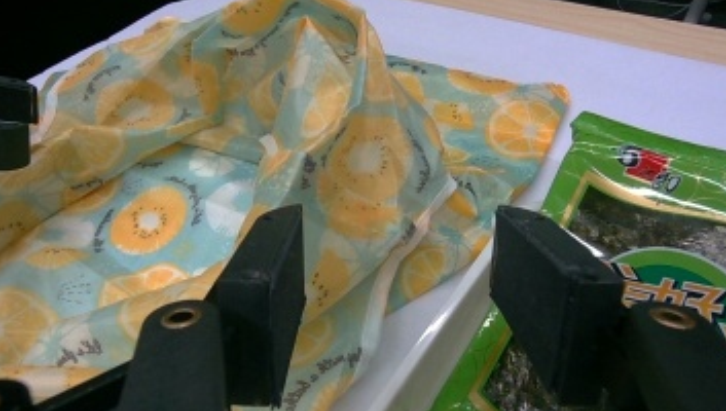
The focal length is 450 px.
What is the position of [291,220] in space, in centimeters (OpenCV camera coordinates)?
(-1.5, 0.3, 9.4)

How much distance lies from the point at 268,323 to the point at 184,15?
45.6 centimetres

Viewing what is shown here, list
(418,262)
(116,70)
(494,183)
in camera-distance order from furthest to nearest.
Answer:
(116,70) → (494,183) → (418,262)

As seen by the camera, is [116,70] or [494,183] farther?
[116,70]

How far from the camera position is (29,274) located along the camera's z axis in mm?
229

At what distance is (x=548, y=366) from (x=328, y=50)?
15.8 centimetres

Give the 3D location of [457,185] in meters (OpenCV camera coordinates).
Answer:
(0.049, -0.010, 0.232)

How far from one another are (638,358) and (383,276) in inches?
5.26

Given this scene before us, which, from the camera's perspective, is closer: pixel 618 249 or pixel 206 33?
pixel 618 249

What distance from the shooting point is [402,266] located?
0.675 feet

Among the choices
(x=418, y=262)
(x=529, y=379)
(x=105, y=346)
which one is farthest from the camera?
(x=418, y=262)

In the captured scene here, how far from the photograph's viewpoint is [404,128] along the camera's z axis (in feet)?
0.681

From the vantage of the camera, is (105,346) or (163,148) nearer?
(105,346)

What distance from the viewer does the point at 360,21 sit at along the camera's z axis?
0.602 feet

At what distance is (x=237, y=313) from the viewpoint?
0.239 ft

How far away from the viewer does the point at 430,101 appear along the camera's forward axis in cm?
29.7

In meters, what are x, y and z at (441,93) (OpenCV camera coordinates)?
(0.052, -0.074, 0.297)

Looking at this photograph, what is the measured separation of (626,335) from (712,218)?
0.375ft

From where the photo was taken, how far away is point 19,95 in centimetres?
24.4

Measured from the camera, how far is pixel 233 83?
26.8cm

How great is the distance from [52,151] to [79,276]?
0.084 metres

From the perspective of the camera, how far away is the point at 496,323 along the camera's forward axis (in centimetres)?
16.0

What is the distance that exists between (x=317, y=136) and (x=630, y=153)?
115mm
